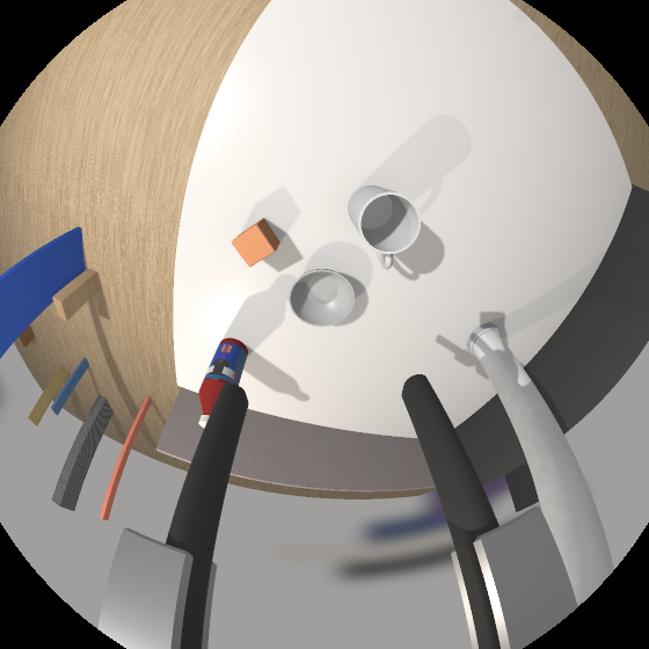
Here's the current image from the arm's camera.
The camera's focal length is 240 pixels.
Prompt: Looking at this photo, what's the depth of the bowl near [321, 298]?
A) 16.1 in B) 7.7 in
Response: A)

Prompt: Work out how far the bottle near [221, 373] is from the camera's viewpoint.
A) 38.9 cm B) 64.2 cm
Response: A)

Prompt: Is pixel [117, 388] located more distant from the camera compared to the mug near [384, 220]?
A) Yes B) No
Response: A)

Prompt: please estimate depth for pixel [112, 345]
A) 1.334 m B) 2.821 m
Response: A)

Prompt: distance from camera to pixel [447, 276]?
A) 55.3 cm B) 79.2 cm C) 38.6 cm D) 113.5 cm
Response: C)

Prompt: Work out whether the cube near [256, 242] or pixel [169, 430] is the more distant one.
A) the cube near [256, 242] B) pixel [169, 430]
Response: B)

